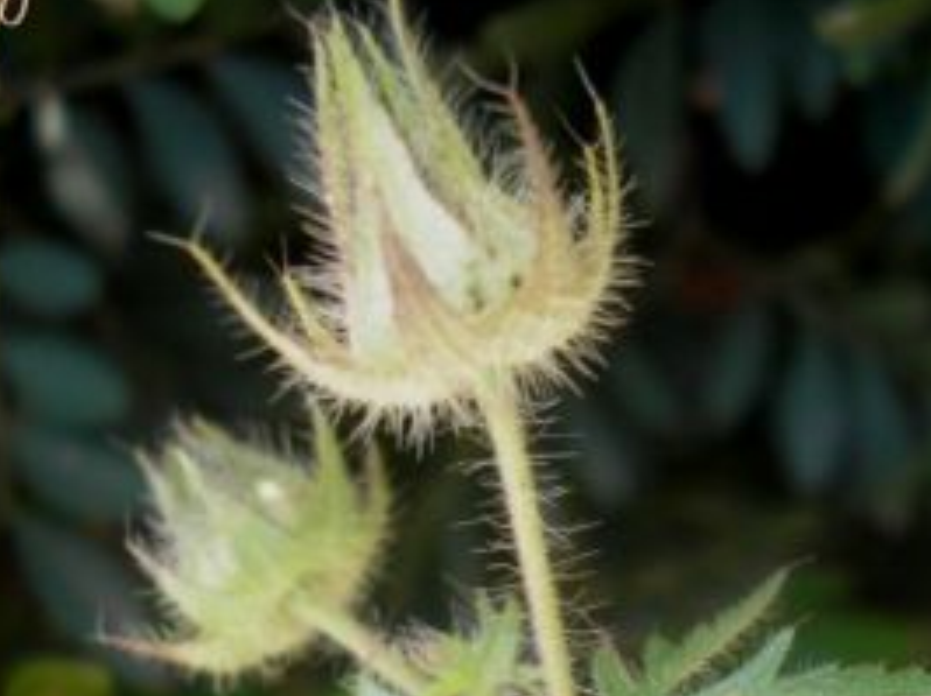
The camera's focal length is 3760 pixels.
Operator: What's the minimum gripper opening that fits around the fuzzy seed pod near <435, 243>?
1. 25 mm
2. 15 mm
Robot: 1
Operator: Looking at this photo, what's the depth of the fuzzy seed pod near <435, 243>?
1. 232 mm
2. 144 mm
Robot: 1
